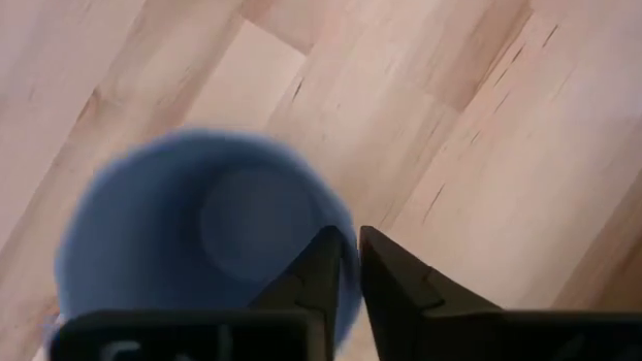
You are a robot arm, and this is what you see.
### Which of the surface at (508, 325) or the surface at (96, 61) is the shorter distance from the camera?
surface at (508, 325)

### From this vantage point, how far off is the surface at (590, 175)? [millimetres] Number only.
206

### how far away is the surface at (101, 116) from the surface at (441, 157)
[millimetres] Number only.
200

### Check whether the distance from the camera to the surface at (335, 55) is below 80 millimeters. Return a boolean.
false

